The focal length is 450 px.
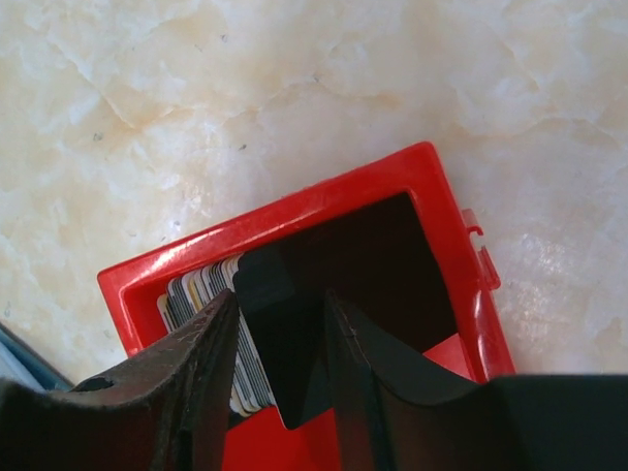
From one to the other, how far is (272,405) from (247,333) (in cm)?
2.7

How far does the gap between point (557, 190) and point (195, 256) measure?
0.464 ft

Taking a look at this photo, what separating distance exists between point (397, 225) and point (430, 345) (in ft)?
0.138

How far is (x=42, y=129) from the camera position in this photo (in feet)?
0.808

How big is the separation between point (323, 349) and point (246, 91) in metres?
0.129

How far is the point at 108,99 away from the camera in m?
0.231

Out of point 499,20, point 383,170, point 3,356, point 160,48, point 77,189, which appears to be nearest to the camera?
point 383,170

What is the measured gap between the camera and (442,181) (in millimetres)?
126

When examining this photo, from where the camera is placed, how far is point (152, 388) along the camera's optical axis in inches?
2.70

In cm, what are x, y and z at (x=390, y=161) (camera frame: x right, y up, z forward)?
(2.2, 2.1, 12.7)

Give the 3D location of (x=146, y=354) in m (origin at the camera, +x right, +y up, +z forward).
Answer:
(-0.034, -0.024, 0.089)

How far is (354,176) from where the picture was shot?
5.02 inches

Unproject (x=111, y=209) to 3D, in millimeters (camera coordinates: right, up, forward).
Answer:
(-112, 14, 241)

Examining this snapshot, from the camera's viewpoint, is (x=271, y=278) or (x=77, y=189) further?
(x=77, y=189)

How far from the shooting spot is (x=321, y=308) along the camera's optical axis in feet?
0.456

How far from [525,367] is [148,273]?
0.516 feet

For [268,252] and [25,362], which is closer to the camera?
[268,252]

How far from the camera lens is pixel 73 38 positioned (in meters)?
0.232

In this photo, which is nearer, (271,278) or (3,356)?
(271,278)

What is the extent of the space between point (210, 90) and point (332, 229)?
118mm

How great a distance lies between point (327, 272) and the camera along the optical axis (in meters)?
0.138

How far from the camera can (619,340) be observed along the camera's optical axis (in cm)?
18.2

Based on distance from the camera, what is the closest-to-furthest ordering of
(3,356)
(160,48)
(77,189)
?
(160,48) < (77,189) < (3,356)
